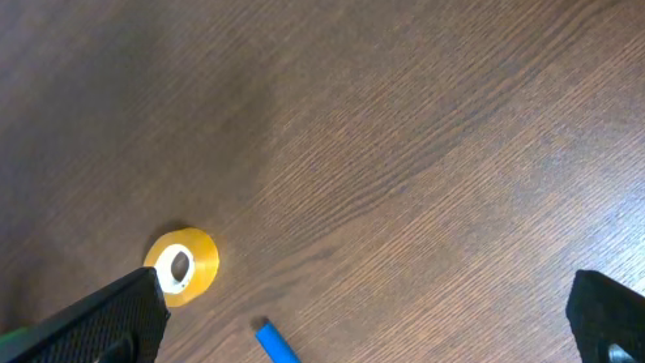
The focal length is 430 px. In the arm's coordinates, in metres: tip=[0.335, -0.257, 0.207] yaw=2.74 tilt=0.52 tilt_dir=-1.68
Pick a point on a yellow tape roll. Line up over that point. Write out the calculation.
Yellow tape roll: at (188, 240)
Going straight down, the gripper lands at: (421, 203)
Offset right in the picture ~ -0.175 m
Offset up in the picture ~ -0.030 m
Picture right, in the arm's axes = (cos(yaw), sin(yaw)) = (cos(2.74), sin(2.74)) = (-0.920, 0.391)
Picture up, in the arm's axes = (-sin(yaw), cos(yaw)) = (-0.391, -0.920)
Move = offset right * picture right + offset up * picture up = -0.175 * (-0.920, 0.391) + (-0.030) * (-0.391, -0.920) = (0.173, -0.041) m
Goal = tip + move = (0.335, -0.257) + (0.173, -0.041) = (0.508, -0.298) m
Distance to move = sqrt(0.173**2 + (-0.041)**2) = 0.178 m
Lined up before the move (within 0.02 m)? 0.178 >= 0.02, so no
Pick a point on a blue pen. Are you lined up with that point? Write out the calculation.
Blue pen: at (270, 338)
Going straight down, the gripper lands at: (421, 203)
Offset right in the picture ~ -0.111 m
Offset up in the picture ~ -0.100 m
Picture right, in the arm's axes = (cos(yaw), sin(yaw)) = (cos(2.74), sin(2.74)) = (-0.920, 0.391)
Picture up, in the arm's axes = (-sin(yaw), cos(yaw)) = (-0.391, -0.920)
Move = offset right * picture right + offset up * picture up = -0.111 * (-0.920, 0.391) + (-0.100) * (-0.391, -0.920) = (0.141, 0.049) m
Goal = tip + move = (0.335, -0.257) + (0.141, 0.049) = (0.476, -0.208) m
Distance to move = sqrt(0.141**2 + 0.049**2) = 0.149 m
Lined up (within 0.02 m)? 0.149 >= 0.02, so no
